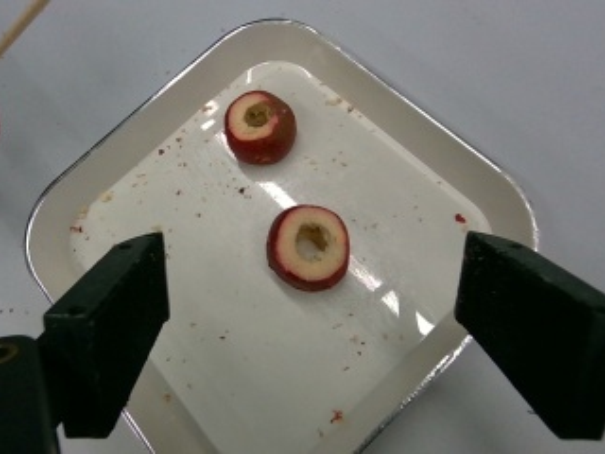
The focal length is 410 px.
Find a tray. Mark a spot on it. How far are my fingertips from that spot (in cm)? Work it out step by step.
Where the fingertips would meet: pixel (307, 250), depth ≈ 11.2 cm
Tray: pixel (286, 367), depth ≈ 14.8 cm
Ahead = object depth - fingertip depth = 14.8 - 11.2 = 3.6 cm
Right of the fingertips ≈ -0.5 cm
Down from the fingertips ≈ 4.4 cm
Distance = √(ahead² + right² + down²) = √(3.6² + (-0.5)² + 4.4²) = 5.7 cm
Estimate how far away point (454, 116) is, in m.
0.170
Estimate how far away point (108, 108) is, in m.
0.200
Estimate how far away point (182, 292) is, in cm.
16.3
